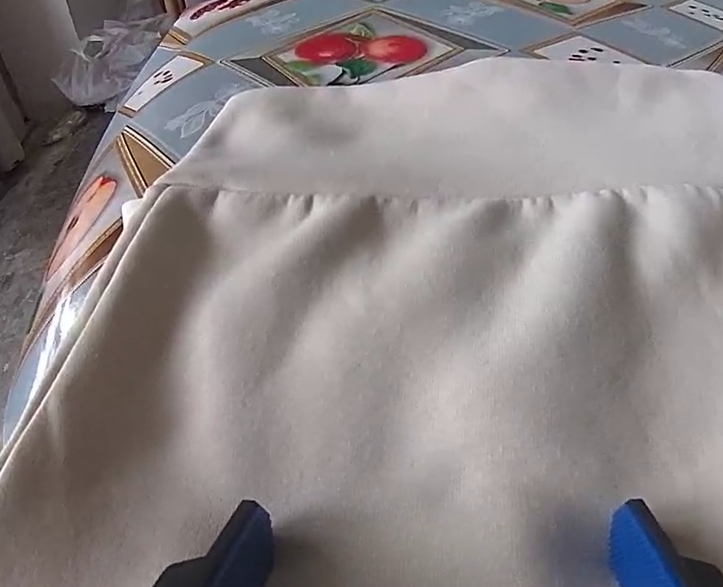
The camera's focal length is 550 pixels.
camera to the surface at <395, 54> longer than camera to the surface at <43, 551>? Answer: Yep
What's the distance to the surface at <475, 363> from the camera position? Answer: Depth: 134 millimeters.
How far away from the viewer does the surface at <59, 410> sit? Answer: Somewhere near 131 millimeters.
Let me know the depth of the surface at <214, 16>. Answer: About 426 millimeters from the camera.
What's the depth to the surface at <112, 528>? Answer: I'd estimate 114 millimeters.
